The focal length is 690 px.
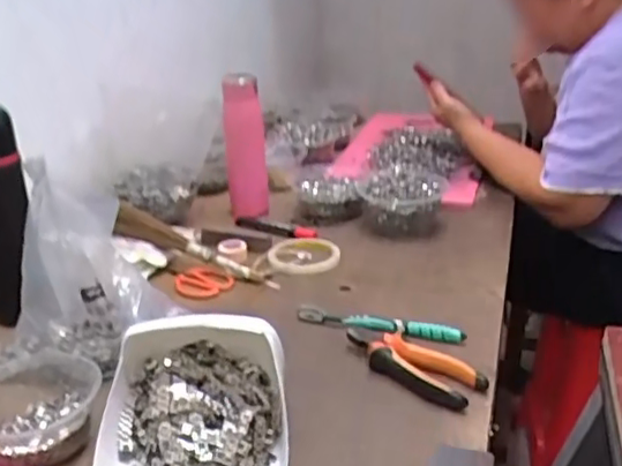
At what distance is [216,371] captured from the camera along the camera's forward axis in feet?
1.991

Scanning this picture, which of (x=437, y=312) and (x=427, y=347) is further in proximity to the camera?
(x=437, y=312)

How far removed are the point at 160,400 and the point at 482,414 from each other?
0.927 ft

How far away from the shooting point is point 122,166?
1.007 m

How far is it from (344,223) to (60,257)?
0.511 meters

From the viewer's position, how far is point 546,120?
1.625 m

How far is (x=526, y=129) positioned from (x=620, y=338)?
0.897 m

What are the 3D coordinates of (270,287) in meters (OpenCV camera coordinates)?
(-0.052, 0.070, 0.886)

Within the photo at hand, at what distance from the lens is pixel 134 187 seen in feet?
3.261

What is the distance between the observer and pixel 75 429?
0.573 m

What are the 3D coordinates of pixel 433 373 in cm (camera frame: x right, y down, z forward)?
(11.7, 13.5, 67.0)

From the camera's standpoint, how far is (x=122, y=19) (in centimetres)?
111.7

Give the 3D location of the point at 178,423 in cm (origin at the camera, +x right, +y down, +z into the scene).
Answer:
(-10.8, 15.6, 56.3)

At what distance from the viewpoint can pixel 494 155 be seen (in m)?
1.228

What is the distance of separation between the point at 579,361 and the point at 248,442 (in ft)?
3.132

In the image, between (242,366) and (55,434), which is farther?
(242,366)

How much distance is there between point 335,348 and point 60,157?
534 mm

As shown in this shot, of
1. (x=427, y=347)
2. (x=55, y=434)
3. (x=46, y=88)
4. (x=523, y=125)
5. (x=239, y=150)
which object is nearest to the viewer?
(x=55, y=434)

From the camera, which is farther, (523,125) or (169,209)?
(523,125)

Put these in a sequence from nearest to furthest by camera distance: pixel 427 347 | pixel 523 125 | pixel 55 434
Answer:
pixel 55 434 → pixel 427 347 → pixel 523 125

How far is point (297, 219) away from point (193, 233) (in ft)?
0.581

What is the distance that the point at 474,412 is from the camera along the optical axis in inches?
24.58

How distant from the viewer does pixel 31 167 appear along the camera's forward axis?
2.307ft
